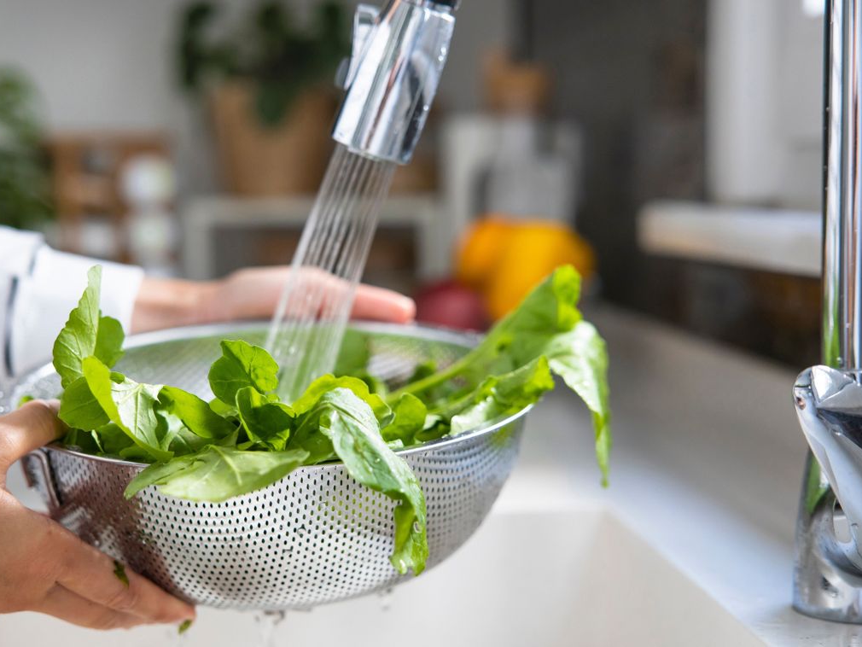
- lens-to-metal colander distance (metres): 0.67
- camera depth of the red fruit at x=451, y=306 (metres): 1.36
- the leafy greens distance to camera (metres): 0.66
